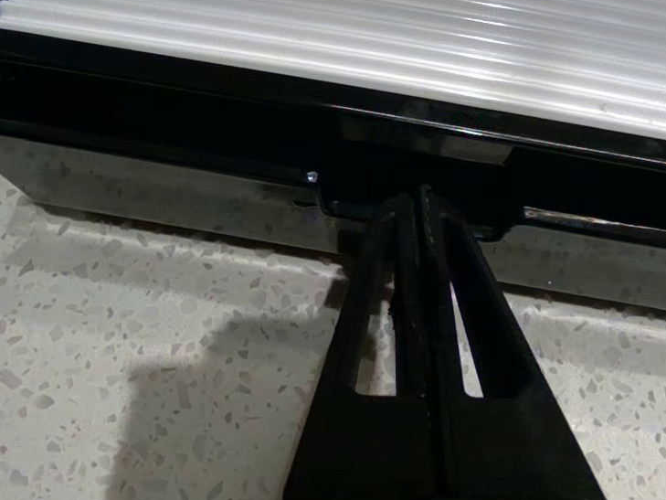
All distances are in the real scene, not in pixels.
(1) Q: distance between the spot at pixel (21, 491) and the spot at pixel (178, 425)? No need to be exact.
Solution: ~0.04m
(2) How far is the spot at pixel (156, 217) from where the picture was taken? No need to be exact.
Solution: ~0.17m
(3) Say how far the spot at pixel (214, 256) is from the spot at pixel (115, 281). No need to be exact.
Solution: ~0.03m
